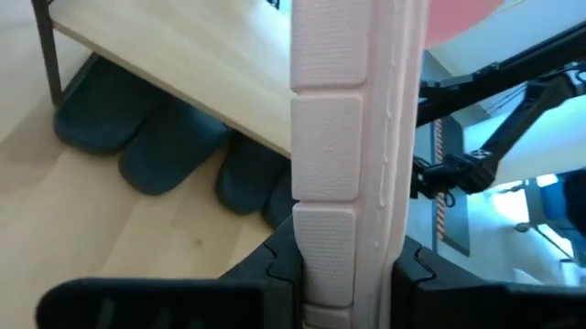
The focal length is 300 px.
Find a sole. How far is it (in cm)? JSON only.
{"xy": [359, 37], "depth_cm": 6.6}
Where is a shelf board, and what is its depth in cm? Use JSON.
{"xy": [204, 47], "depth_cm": 31.0}
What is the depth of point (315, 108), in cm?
7.0
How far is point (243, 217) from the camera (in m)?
0.439
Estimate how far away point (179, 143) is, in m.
0.381
